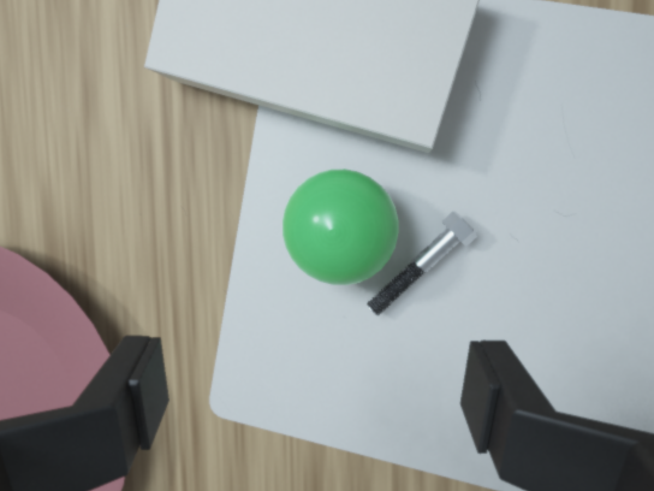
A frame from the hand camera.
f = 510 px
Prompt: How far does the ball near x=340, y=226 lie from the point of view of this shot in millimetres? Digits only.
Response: 222

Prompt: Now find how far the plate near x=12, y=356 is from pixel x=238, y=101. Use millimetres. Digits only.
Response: 210

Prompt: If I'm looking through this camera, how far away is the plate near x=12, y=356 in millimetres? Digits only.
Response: 314

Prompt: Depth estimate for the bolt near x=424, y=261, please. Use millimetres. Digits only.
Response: 262

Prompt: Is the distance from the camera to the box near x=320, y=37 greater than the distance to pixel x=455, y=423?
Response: nope

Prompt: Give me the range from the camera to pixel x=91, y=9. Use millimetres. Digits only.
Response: 286

